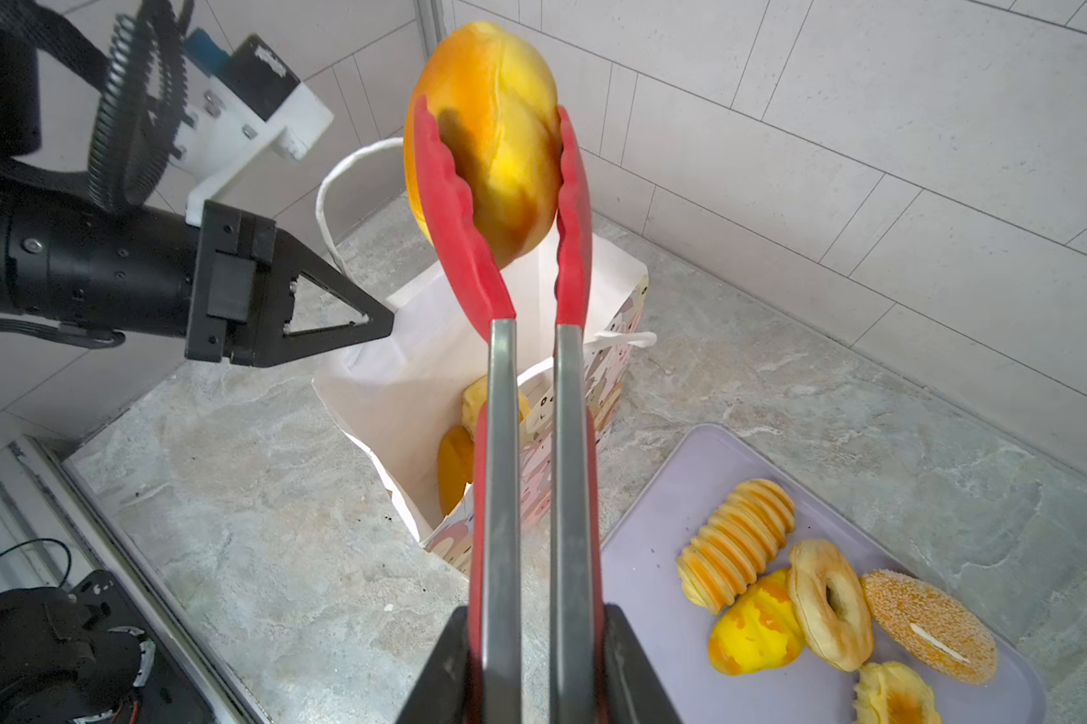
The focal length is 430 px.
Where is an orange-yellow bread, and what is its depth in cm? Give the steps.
Position in the image: (740, 540)
Opposite edges: (690, 600), (781, 489)
Size in pixels = √((781 - 690)² + (600 - 489)²) = 144 px
True size ≈ 14.8 cm
Distance from the camera = focal length · true size / size in pixels = 430 · 14.8 / 144 = 44.2 cm
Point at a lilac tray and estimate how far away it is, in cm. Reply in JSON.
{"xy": [796, 700], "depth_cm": 40.1}
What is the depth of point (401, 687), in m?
0.407
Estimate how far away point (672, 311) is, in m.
0.606
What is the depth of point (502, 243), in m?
0.135
